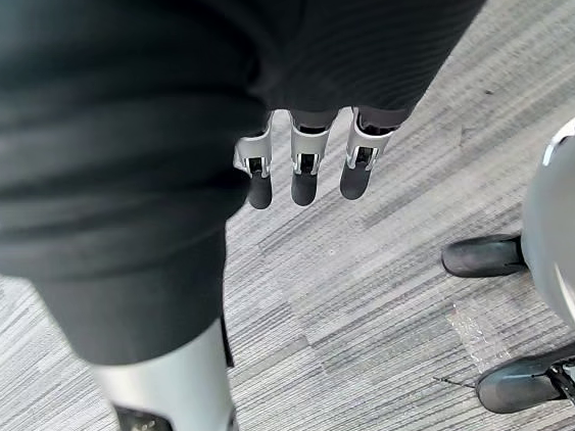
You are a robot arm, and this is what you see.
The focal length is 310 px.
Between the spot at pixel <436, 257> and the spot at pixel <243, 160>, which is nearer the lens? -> the spot at pixel <243, 160>
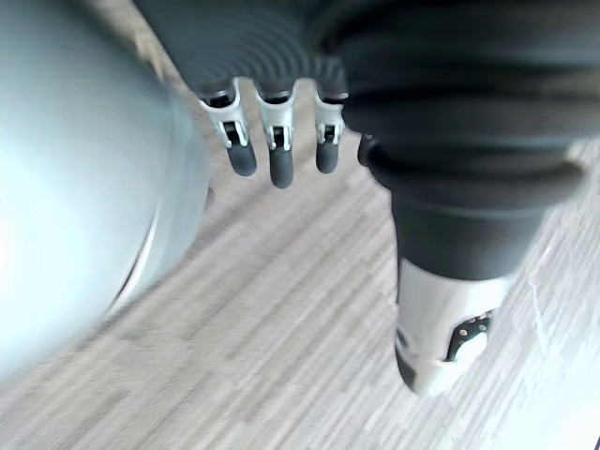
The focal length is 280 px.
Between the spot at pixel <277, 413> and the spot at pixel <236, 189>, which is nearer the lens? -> the spot at pixel <236, 189>
